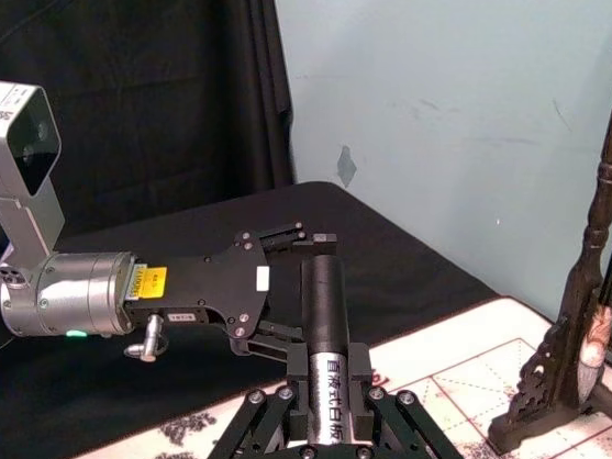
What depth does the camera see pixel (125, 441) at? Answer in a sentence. In this image, the depth of pixel (125, 441) is roughly 346 millimetres.
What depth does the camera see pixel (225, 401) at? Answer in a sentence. In this image, the depth of pixel (225, 401) is roughly 374 millimetres.
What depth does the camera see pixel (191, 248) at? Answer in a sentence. In this image, the depth of pixel (191, 248) is roughly 629 millimetres.
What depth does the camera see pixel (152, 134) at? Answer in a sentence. In this image, the depth of pixel (152, 134) is roughly 853 millimetres.
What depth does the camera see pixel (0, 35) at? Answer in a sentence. In this image, the depth of pixel (0, 35) is roughly 681 millimetres.
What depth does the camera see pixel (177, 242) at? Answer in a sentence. In this image, the depth of pixel (177, 242) is roughly 651 millimetres.
